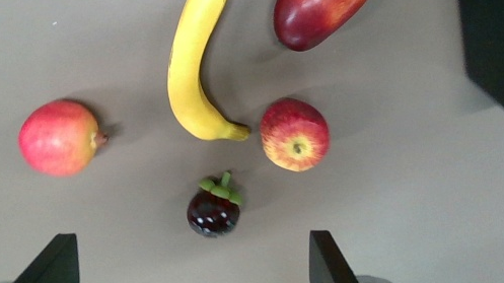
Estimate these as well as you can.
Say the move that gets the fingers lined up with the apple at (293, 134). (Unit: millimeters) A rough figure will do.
82 mm to the right, 1 mm up.
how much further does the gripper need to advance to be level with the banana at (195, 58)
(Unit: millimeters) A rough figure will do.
231 mm.
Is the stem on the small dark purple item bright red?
No, the stem on the dark purple item is green.
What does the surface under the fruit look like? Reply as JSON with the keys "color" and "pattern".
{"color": "grey", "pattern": "plain"}
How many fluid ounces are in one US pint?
16 fluid ounces
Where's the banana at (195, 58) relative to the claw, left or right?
Left.
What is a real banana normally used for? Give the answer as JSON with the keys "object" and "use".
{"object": "banana", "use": "eating"}
